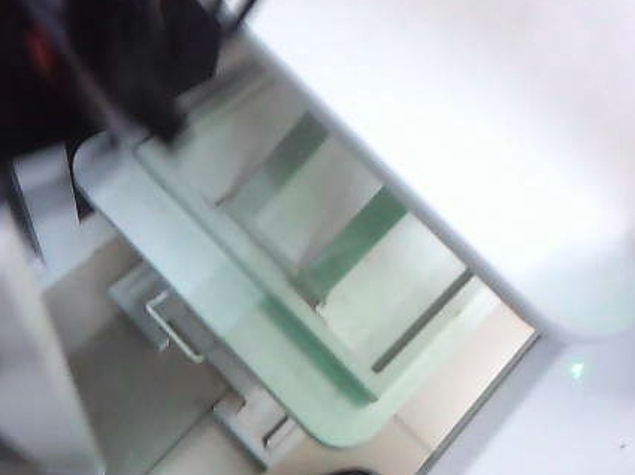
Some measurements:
Prompt: Is the spot at pixel 42,236 at less than 200 cm from the camera?
Response: Yes.

Prompt: how far the spot at pixel 202,130 from the spot at pixel 484,465
Report lengths in centimeters. Number only.
Response: 56.7

Prompt: Say which is more distant from the camera: the spot at pixel 277,350 or the spot at pixel 50,260.
Response: spot at pixel 50,260

Prompt: For my depth test, please say which of the spot at pixel 64,82 and the spot at pixel 484,465 is the farther object.
Response: spot at pixel 484,465

Prompt: So how far away from us is the spot at pixel 562,235 in this picture? Report lengths in centimeters. Number only.
Response: 39.5

Prompt: What's the camera depth reading for the spot at pixel 202,130? Report lengths in centimeters. Number only.
Response: 81.6

